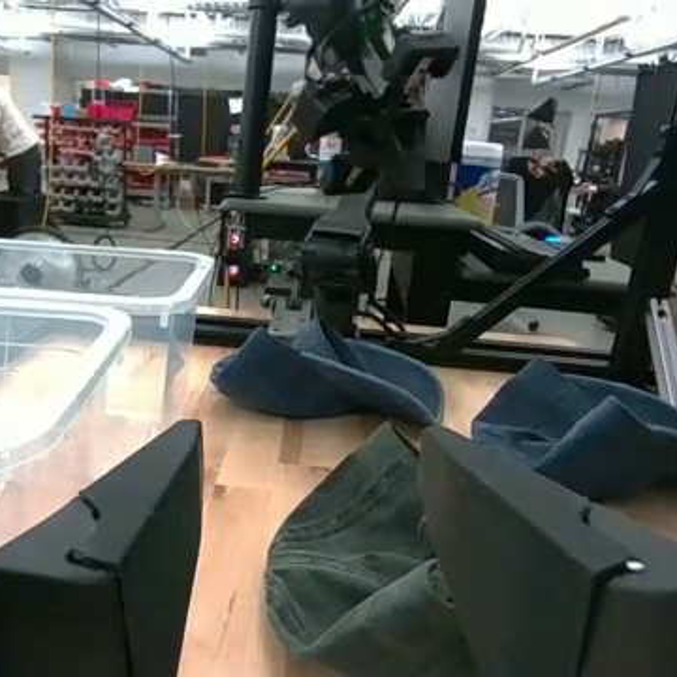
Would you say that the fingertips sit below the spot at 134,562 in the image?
No
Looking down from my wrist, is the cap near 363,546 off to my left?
No
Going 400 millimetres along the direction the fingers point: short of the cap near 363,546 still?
No
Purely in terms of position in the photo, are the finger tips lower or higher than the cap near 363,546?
Higher
